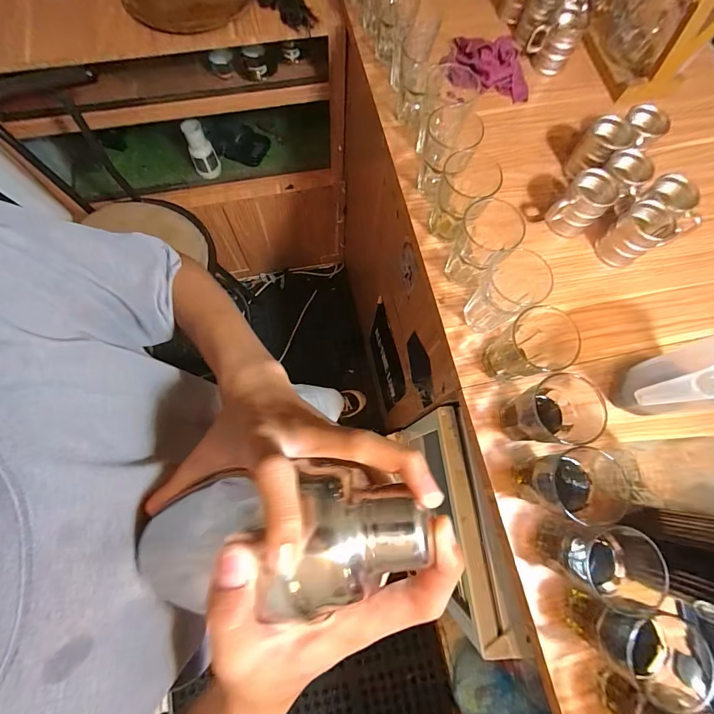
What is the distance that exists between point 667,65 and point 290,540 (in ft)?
3.39

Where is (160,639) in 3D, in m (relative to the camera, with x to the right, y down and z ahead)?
(-0.140, 0.200, 0.255)

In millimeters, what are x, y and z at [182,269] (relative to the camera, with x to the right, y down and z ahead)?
(-190, -95, 390)

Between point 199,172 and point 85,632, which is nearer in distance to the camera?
point 85,632

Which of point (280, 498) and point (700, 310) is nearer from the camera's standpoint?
point (280, 498)

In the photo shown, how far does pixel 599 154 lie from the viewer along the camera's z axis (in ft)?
2.18

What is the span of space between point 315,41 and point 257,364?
3.428ft

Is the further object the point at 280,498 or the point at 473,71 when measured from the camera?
the point at 473,71

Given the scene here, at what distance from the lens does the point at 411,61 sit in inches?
26.32

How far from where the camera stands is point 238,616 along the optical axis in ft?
0.52

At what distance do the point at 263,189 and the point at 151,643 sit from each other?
1287 millimetres

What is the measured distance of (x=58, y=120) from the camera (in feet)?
3.03

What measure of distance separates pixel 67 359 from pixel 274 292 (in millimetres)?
1519

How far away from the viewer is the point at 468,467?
745mm

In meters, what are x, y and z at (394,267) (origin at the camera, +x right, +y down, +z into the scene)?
(0.160, -0.395, 1.608)

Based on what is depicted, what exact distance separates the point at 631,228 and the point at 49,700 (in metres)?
0.82

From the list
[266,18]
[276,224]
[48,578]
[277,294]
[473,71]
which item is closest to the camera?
[48,578]

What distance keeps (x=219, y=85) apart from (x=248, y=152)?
0.23 m

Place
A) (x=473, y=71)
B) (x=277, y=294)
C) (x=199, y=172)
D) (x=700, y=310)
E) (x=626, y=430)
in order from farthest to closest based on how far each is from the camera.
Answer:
(x=277, y=294), (x=199, y=172), (x=473, y=71), (x=700, y=310), (x=626, y=430)

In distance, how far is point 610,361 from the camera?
60.8cm

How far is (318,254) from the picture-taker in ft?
5.39

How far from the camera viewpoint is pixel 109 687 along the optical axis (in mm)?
202

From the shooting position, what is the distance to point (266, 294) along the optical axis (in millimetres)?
1689
